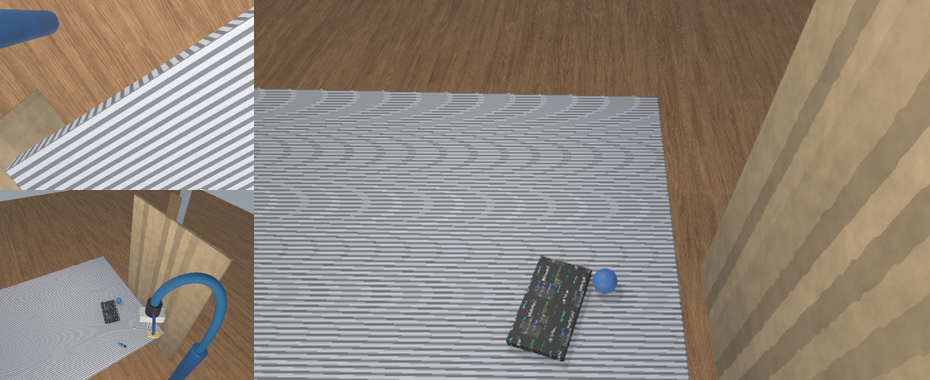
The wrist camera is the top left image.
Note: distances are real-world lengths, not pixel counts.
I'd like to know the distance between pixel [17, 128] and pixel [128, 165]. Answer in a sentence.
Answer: It comes to 69.0 cm.
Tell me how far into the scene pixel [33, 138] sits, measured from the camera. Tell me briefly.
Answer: Maybe 91.4 cm.
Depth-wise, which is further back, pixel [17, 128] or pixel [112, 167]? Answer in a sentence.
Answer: Pixel [17, 128], it's more distant.
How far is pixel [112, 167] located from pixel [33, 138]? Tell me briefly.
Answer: Looks like 71.8 cm.
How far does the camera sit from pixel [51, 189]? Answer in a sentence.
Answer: The depth is 26.7 cm.
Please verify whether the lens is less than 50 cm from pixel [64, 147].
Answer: Yes
